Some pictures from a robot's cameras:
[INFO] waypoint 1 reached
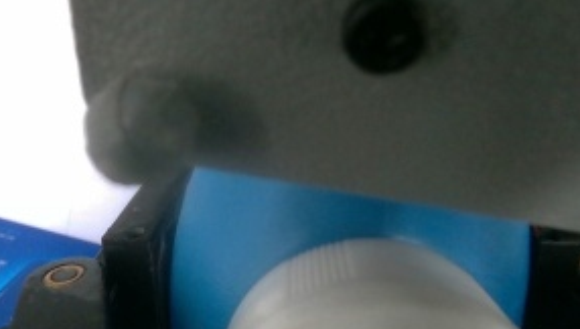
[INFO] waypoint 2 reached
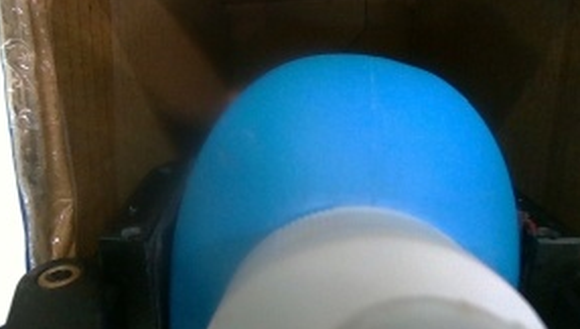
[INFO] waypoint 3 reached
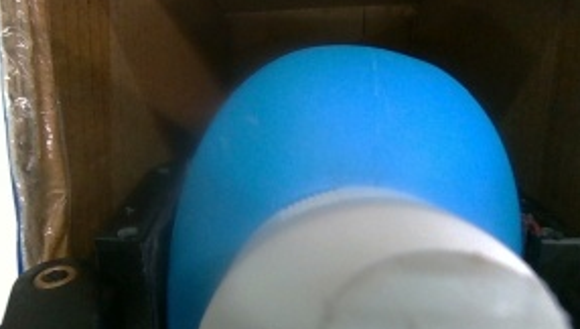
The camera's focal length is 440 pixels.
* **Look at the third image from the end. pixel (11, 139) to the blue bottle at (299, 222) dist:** 366 millimetres
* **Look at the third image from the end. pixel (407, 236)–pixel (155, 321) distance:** 45 millimetres
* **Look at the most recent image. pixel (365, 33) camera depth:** 221 millimetres
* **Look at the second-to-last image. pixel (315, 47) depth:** 221 millimetres
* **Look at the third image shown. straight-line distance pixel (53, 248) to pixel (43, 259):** 2 millimetres
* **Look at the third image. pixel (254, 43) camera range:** 222 millimetres
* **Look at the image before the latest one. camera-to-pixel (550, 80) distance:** 94 millimetres
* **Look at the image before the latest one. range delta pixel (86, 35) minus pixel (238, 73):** -148 millimetres
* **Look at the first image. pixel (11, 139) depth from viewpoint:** 349 millimetres
